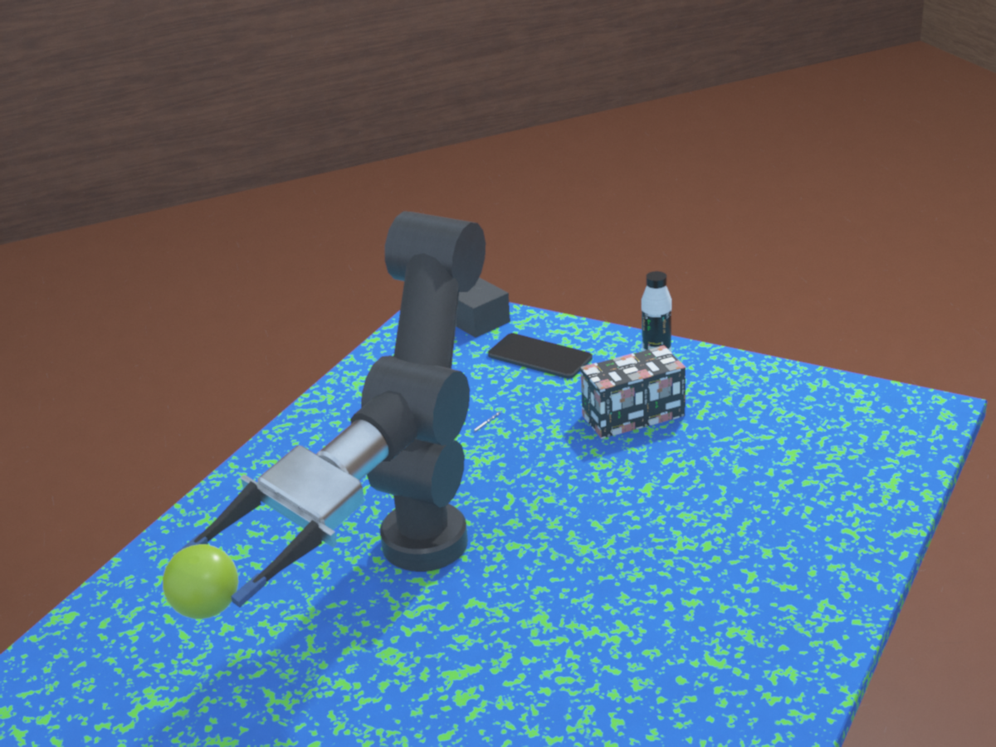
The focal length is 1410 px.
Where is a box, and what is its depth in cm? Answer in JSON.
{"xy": [632, 391], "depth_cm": 190.7}
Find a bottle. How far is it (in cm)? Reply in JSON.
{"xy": [656, 313], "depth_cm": 205.0}
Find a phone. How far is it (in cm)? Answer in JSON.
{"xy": [539, 355], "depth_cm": 211.0}
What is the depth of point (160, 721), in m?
1.522
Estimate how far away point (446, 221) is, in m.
1.601
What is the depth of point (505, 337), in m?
2.163
